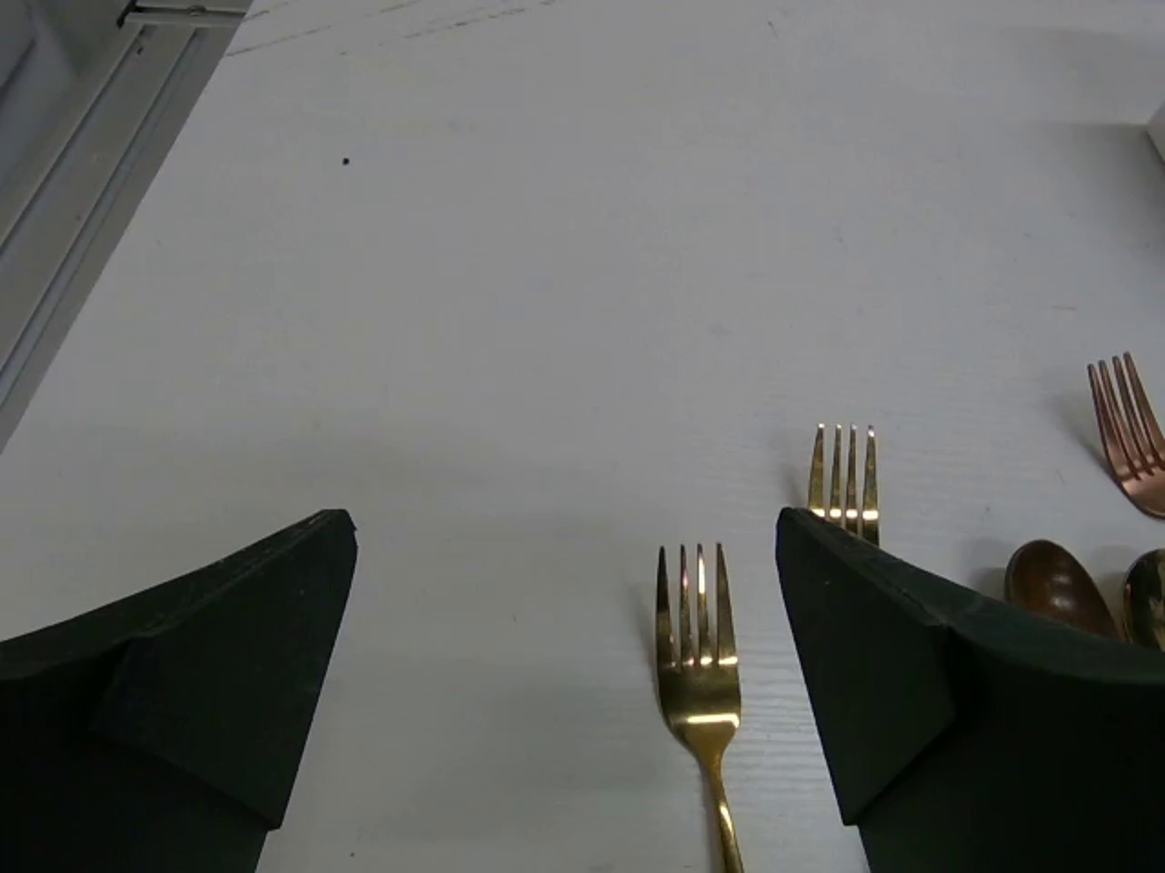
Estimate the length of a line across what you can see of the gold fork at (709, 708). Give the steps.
Physical span ≈ 2.2 cm
Edges: (661, 709), (740, 708)
Span in the image = √((740 - 661)² + (709 - 708)²) = 79 px
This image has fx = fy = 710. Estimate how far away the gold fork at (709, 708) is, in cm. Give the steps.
Depth = focal length × physical span / span in the image = 710 × 2.2 / 79 = 19.8 cm
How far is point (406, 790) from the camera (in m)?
0.19
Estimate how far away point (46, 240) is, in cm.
31.5
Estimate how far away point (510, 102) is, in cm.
35.4
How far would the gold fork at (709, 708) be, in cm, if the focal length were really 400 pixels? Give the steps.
Depth = focal length × physical span / span in the image = 400 × 2.2 / 79 = 11.1 cm
